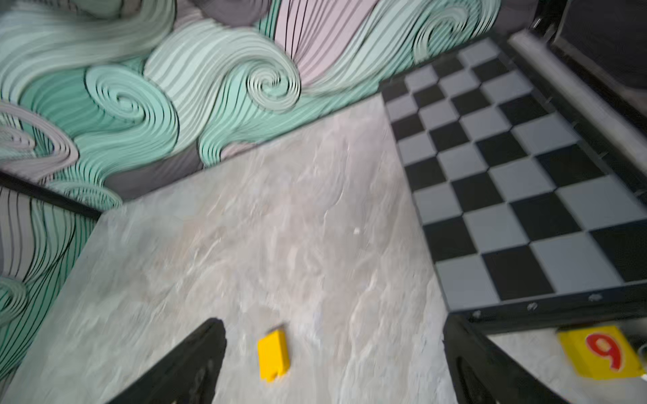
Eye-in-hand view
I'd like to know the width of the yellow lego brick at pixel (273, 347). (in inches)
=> 1.5
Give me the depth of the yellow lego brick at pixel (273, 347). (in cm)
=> 27.5
